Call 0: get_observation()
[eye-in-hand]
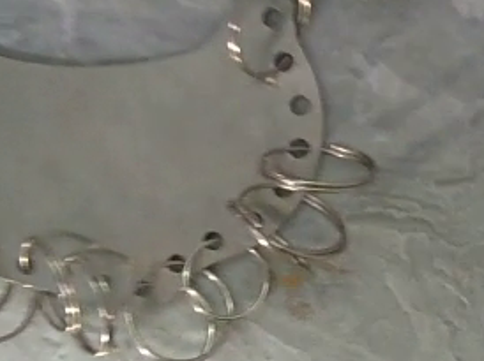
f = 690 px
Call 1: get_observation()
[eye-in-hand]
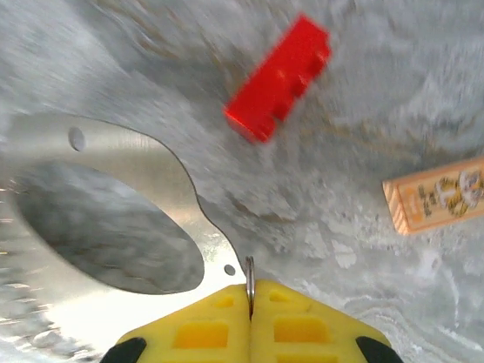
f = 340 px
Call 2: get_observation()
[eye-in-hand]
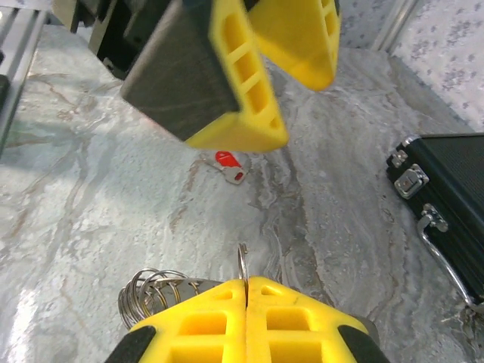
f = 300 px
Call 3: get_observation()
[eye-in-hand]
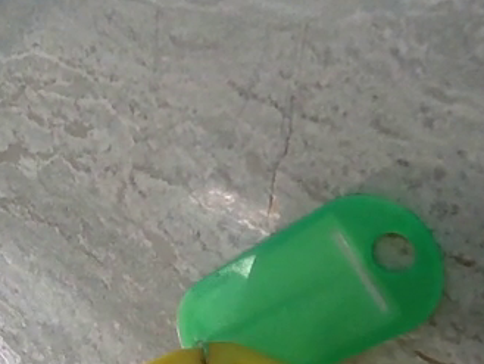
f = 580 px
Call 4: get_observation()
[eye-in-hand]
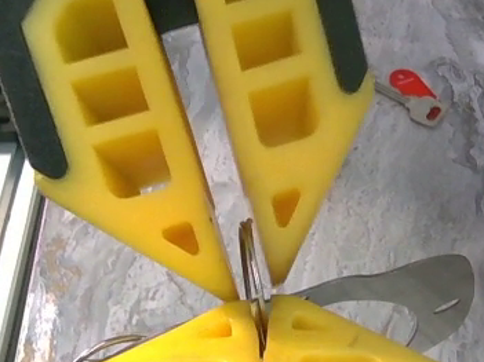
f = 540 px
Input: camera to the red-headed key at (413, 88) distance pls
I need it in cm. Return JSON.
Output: {"value_cm": 37.4}
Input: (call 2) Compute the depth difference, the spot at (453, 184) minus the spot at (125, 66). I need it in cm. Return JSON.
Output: {"value_cm": 19.2}
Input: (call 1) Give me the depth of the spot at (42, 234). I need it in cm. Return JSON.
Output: {"value_cm": 19.4}
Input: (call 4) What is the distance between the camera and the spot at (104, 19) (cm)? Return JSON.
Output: {"value_cm": 8.9}
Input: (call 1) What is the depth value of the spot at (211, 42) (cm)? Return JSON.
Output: {"value_cm": 19.9}
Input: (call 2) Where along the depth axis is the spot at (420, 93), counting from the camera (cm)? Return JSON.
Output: {"value_cm": 59.0}
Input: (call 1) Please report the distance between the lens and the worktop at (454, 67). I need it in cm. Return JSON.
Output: {"value_cm": 19.3}
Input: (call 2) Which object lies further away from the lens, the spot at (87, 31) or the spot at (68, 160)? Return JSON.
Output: {"value": "spot at (87, 31)"}
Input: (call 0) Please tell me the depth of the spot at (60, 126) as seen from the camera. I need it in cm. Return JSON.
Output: {"value_cm": 16.0}
